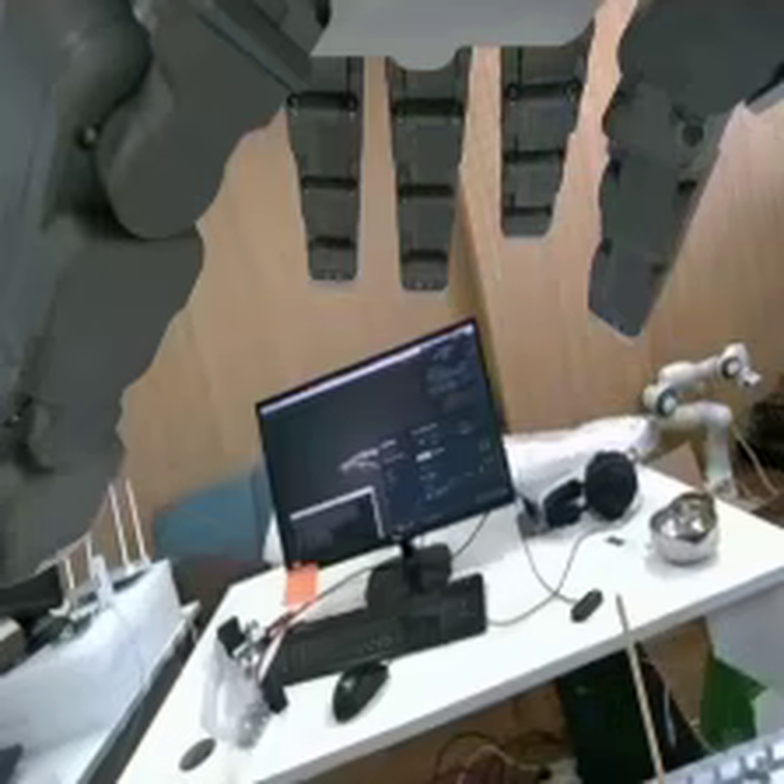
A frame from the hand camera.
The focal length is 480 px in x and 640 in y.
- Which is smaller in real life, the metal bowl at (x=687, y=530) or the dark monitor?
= metal bowl
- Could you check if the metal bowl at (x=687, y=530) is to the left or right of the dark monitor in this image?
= right
